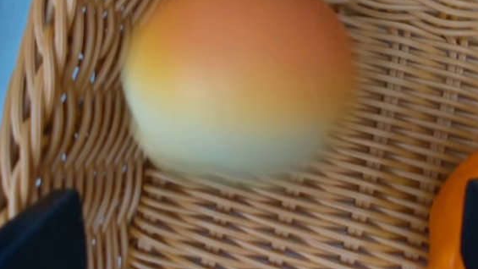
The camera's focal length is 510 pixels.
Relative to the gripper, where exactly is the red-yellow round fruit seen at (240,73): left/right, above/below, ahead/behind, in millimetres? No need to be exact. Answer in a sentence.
The move is 9 mm to the left, 19 mm up and 39 mm forward.
